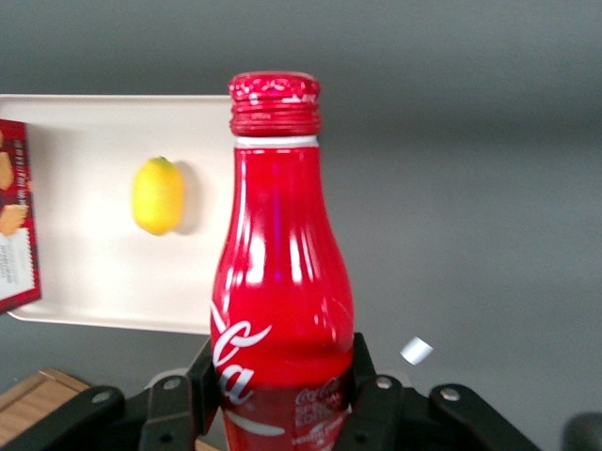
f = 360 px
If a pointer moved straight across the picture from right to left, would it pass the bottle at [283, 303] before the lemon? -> Yes
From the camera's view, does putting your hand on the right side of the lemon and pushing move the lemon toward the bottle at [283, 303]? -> No
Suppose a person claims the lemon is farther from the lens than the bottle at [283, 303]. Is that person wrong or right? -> Right
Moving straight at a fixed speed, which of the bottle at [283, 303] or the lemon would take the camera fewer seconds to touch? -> The bottle
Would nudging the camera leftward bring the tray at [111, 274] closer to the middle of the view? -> Yes
